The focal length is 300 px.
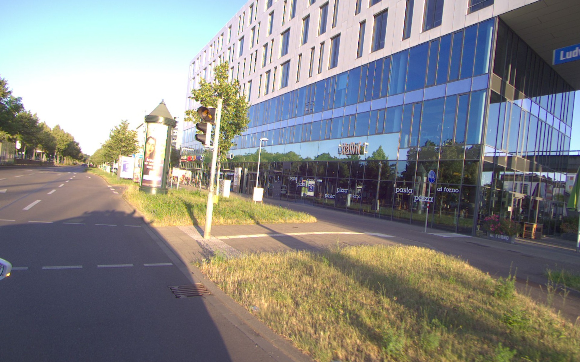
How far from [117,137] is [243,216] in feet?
108

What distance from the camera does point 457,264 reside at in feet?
24.3

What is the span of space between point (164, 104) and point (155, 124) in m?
1.45

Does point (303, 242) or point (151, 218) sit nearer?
point (303, 242)

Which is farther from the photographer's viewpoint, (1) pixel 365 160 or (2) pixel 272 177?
(2) pixel 272 177

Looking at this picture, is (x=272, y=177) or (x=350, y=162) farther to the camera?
(x=272, y=177)

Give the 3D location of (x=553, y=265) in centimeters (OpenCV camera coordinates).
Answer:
(808, 228, 918)

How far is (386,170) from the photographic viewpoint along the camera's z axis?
163 ft

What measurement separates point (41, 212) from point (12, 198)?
4.23 m

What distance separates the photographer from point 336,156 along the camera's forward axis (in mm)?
23674

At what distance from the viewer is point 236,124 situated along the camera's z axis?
14.3 metres

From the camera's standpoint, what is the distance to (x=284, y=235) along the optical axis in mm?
9036

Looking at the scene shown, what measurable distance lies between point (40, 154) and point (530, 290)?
273ft

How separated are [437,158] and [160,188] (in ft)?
51.4

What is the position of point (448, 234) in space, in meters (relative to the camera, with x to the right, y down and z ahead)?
(7.89, 2.20, 14.93)

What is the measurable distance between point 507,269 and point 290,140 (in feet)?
76.5

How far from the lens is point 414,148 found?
1795 centimetres

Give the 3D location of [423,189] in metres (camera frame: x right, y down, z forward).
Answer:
(13.82, 0.06, 31.06)

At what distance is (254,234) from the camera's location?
28.8 ft

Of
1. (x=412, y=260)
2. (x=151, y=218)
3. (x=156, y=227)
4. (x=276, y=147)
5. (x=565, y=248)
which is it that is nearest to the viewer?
(x=412, y=260)

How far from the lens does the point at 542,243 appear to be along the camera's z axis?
1601cm

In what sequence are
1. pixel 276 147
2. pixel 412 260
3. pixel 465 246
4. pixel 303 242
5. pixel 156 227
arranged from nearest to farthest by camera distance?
1. pixel 412 260
2. pixel 303 242
3. pixel 156 227
4. pixel 465 246
5. pixel 276 147

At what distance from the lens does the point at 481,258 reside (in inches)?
356
